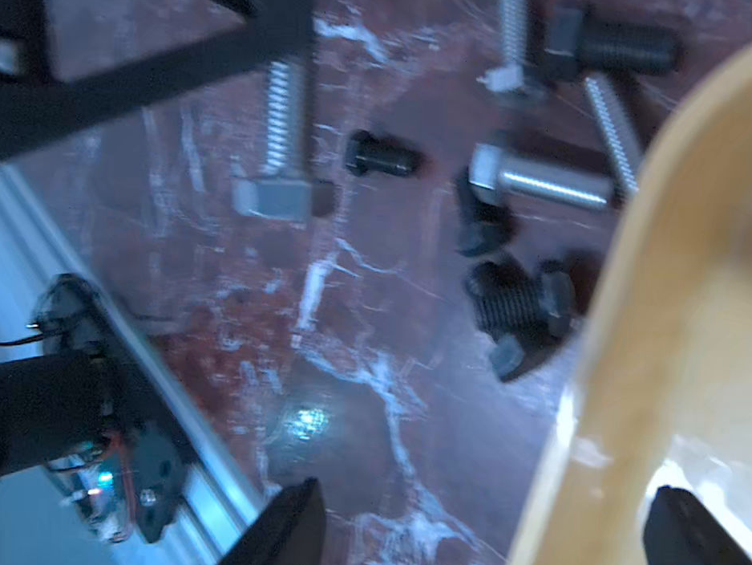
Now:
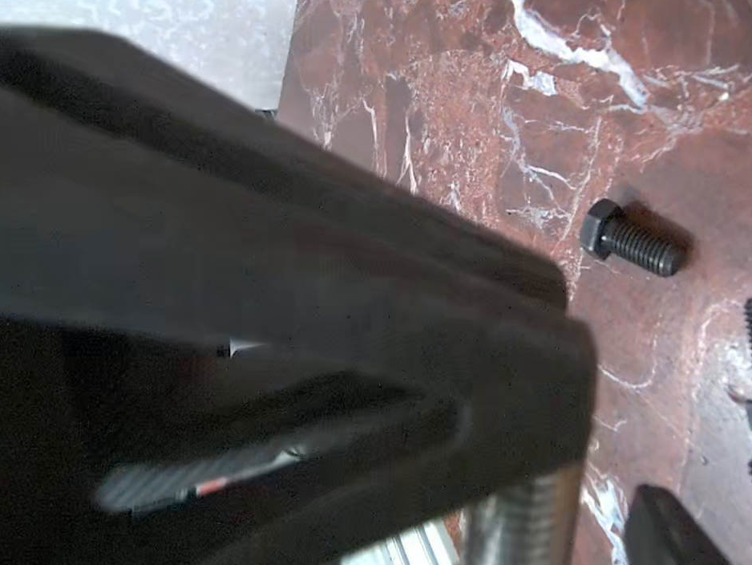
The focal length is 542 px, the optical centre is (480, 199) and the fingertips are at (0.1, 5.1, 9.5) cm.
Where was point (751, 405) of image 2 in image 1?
[462, 239]
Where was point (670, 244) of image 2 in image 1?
[406, 152]
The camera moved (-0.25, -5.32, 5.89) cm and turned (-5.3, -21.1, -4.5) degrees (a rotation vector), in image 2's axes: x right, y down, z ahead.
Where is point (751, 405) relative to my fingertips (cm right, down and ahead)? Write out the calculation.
Same point in image 1: (462, 239)
Lens distortion: small
Corrected for the turn = (462, 239) rotated by (5.3, 21.1, 4.5) degrees = (667, 196)
Parallax in y = 196 − 405 = -209 px
Pixels from centre = 196 − 199 = -3 px
Depth = (focal length × move down − pixels from centre × move ahead) / parallax = (542 × (-5.32) − (-3) × 5.89) / (-209) = (-2883.44 − (-17.67)) / (-209) = -2865.77 / (-209) = 13.7 cm
Right of the camera ≈ 6.9 cm
Down from the camera ≈ 4.9 cm
From the fingertips = (right, down, depth) − fingertips = (6.9, 4.9, 13.7) − (0.1, 5.1, 9.5) = (6.8, -0.2, 4.2) cm
Between the fingers? no
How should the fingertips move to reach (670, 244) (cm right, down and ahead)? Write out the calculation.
Same point in image 1: (406, 152)
Lens distortion: small
Corrected for the turn = (406, 152) rotated by (5.3, 21.1, 4.5) degrees = (615, 101)
Parallax in y = 101 − 244 = -143 px
Pixels from centre = 101 − 199 = -98 px
Depth = (focal length × move down − pixels from centre × move ahead) / parallax = (542 × (-5.32) − (-98) × 5.89) / (-143) = (-2883.44 − (-577.22)) / (-143) = -2306.22 / (-143) = 16.1 cm
Right of the camera = (x − centre x) × depth / focal length = (670 − 480) × 16.1 / 542 = 5.6 cm
Down from the camera = (y − centre y) × depth / focal length = (244 − 199) × 16.1 / 542 = 1.3 cm
From the fingertips = (right, down, depth) − fingertips = (5.6, 1.3, 16.1) − (0.1, 5.1, 9.5) = (5.5, -3.8, 6.6) cm
Between the fingers? no
